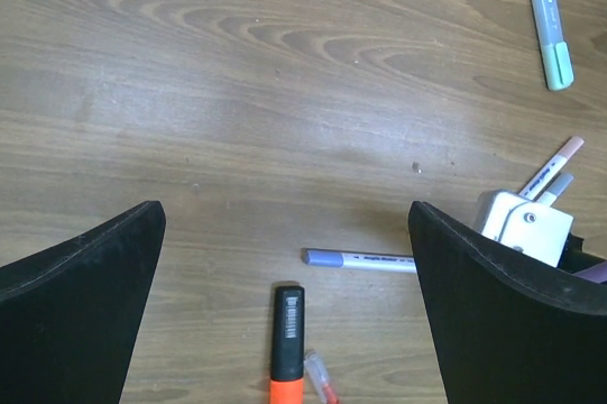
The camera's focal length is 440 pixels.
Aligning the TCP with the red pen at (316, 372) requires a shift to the right.
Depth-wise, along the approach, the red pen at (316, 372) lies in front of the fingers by 0.6 inches.
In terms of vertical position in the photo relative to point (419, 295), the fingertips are further up.
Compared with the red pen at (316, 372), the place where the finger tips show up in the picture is higher.
